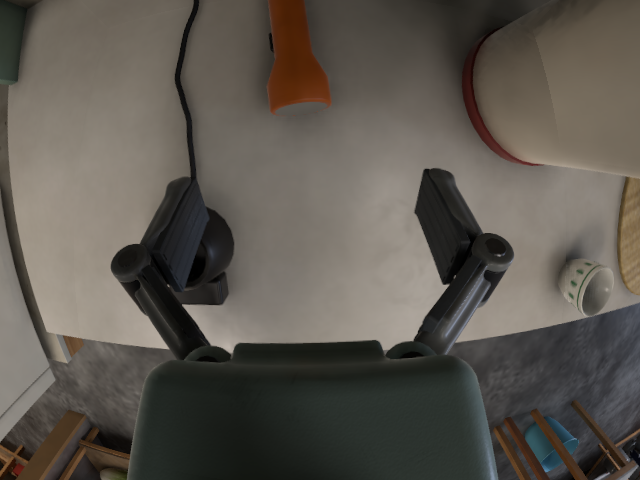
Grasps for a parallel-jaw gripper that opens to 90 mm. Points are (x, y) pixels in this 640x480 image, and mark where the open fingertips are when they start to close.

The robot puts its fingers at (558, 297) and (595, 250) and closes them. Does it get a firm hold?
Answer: Yes

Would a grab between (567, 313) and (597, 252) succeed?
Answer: Yes

